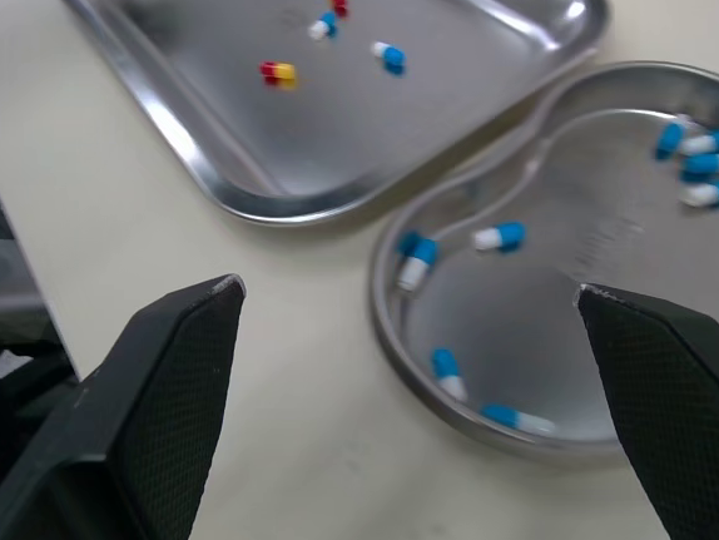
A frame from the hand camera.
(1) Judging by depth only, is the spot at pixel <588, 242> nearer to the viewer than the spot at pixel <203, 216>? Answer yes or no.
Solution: yes
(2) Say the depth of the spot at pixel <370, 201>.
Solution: 17.7 cm
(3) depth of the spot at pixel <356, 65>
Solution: 25.6 cm
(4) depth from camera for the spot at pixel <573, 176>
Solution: 19.8 cm
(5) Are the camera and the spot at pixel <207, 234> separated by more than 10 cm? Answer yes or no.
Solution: yes
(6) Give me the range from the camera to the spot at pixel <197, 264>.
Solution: 20.4 cm
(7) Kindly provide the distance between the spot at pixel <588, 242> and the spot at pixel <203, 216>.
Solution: 16.1 cm
